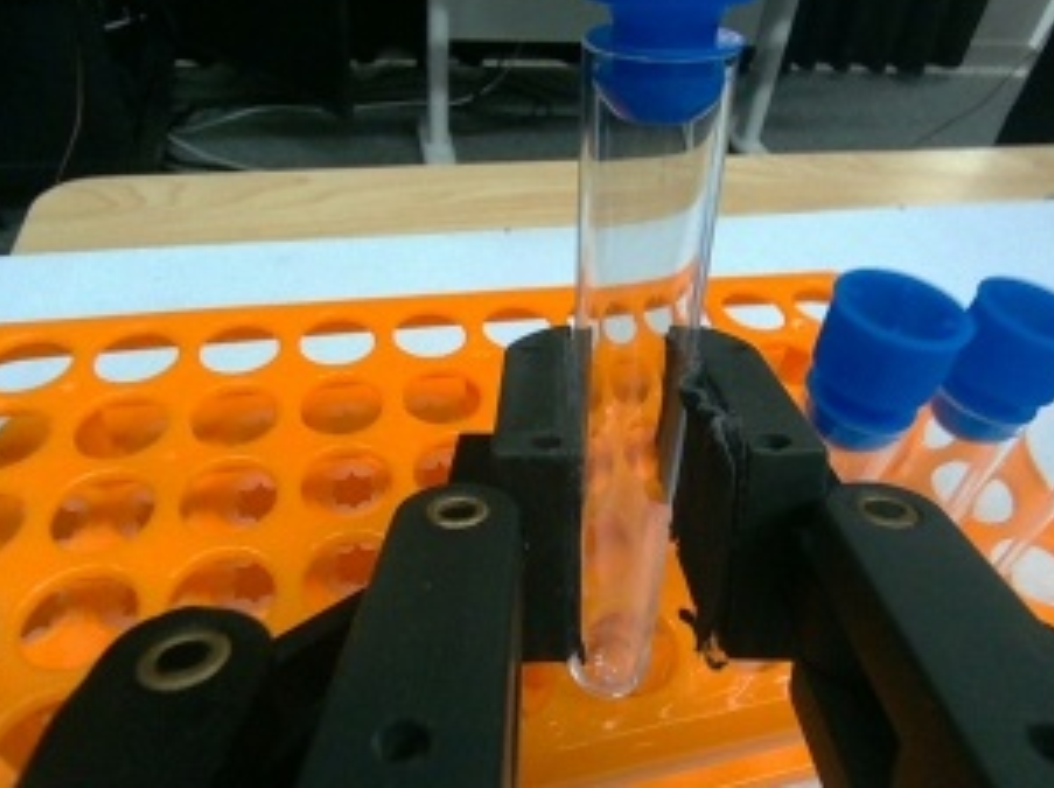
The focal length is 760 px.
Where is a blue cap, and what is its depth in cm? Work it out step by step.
Location: (894, 327)
Opposite edges: (816, 342), (935, 382)
Size in pixels = √((935 − 816)² + (382 − 342)²) = 126 px
Real size ≈ 1.4 cm
Depth = focal length × real size ÷ size in pixels = 760 × 1.4 ÷ 126 = 8.4 cm
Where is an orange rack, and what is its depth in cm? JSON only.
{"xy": [141, 464], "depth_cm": 15.3}
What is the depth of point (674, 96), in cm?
6.6
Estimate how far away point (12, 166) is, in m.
1.145
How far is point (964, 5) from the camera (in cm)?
229.9
